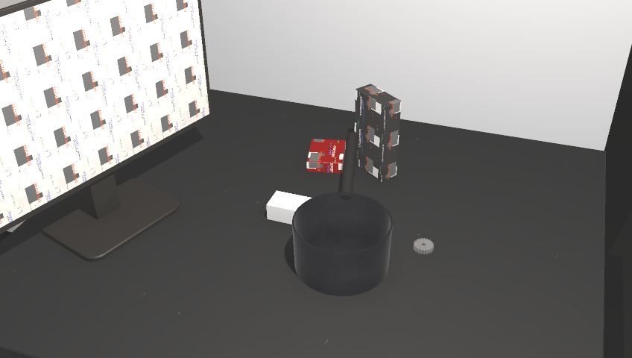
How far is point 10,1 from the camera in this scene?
2297 millimetres

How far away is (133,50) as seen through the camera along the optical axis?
4.112ft

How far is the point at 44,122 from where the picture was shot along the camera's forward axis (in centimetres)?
115.5

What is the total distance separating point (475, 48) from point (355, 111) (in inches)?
15.80

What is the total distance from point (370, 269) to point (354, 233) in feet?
0.497

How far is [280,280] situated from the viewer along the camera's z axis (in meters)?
1.207

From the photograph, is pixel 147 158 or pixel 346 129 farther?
pixel 346 129

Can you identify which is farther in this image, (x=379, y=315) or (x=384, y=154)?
(x=384, y=154)

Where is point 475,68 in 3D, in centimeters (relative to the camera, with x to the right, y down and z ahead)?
(38.3, -26.3, 168.4)

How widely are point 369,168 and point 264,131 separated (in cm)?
29.3

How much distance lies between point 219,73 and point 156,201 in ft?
2.122

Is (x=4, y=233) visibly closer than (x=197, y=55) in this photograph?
No

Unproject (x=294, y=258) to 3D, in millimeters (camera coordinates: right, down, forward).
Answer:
(-37, 138, 1218)

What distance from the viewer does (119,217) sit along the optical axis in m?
1.343

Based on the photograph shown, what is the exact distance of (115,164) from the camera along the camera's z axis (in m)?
1.310

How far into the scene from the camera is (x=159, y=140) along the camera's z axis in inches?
54.41

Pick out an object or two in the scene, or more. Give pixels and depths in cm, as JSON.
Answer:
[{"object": "pot", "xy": [342, 233], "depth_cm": 130.3}, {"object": "gear", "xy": [423, 246], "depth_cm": 126.5}]

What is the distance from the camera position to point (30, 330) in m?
1.113
